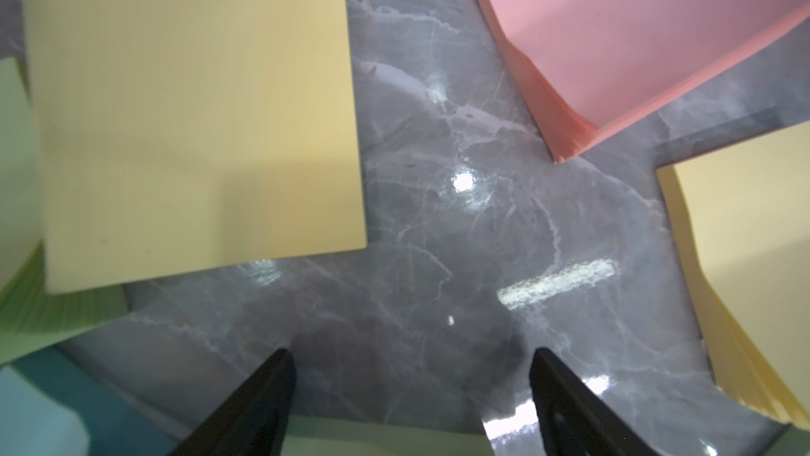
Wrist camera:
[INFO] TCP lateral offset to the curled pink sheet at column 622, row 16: 66 millimeters right
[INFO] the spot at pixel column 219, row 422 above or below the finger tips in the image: below
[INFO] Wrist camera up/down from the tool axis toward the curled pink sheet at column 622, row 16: up
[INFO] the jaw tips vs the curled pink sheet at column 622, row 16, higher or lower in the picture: lower
